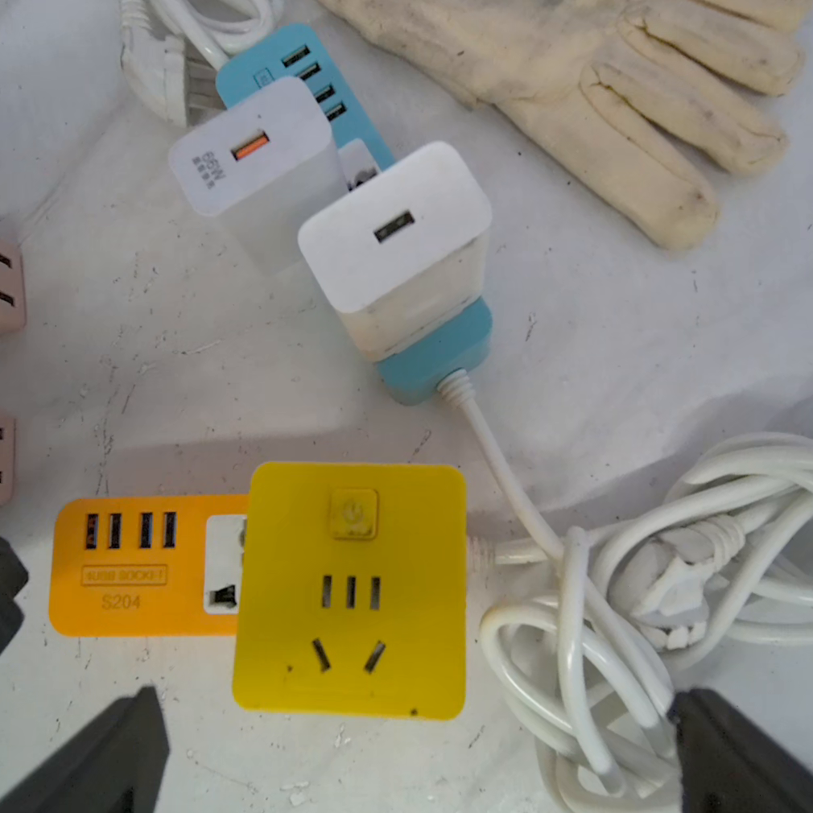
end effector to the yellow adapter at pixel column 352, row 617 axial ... 1.6 inches
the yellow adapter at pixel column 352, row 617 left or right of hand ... Left
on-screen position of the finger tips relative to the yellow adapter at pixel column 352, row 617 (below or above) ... Below
